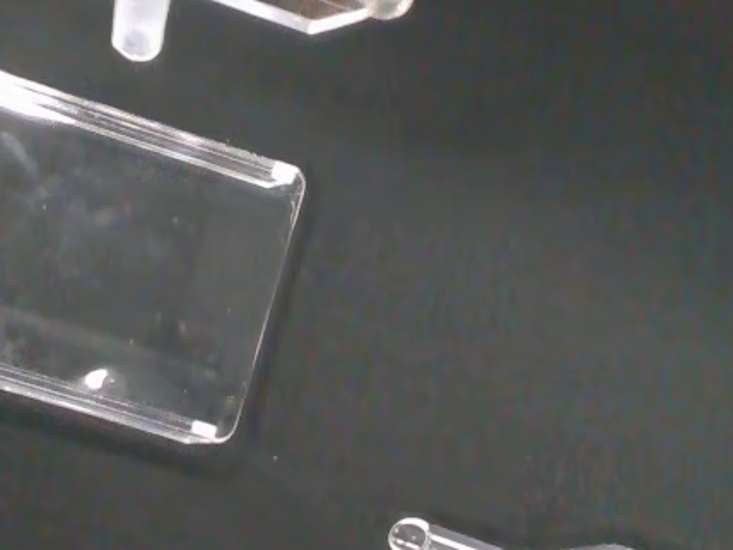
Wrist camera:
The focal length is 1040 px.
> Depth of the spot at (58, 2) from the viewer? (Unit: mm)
343
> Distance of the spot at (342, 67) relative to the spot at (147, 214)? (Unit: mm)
90
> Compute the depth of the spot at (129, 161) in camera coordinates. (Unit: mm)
323
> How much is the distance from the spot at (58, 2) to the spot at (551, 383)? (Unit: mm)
201
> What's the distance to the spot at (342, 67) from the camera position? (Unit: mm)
360
